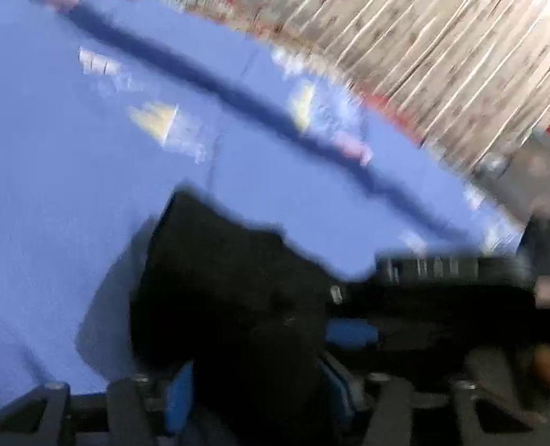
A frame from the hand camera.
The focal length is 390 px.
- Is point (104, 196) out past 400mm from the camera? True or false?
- False.
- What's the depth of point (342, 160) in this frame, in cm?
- 68.0cm.
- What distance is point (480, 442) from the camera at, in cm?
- 5.8cm.
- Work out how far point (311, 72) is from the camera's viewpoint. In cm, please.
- 74.0cm.
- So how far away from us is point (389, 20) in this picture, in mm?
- 1280mm.
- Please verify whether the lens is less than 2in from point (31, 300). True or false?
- False.
